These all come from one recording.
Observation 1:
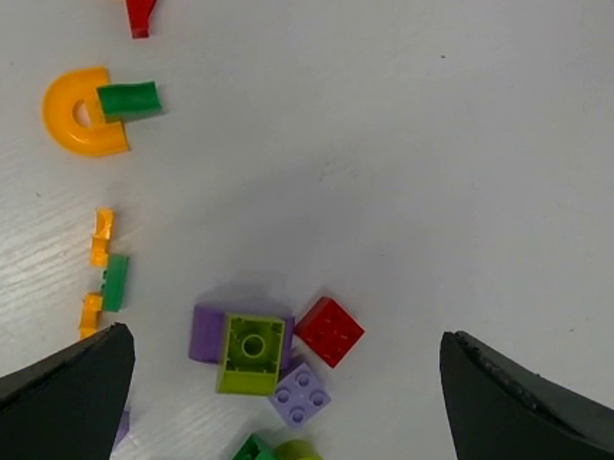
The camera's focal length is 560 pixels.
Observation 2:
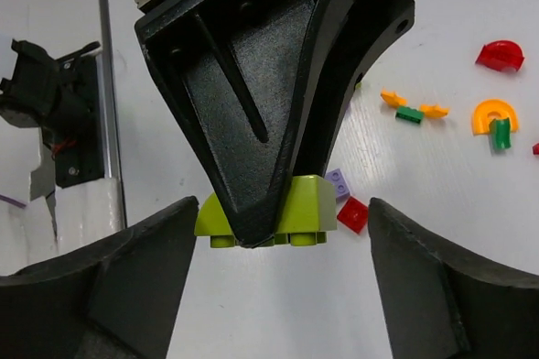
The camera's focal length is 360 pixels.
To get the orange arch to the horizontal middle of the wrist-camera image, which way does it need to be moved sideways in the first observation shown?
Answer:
right
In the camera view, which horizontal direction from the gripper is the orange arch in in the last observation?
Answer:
right
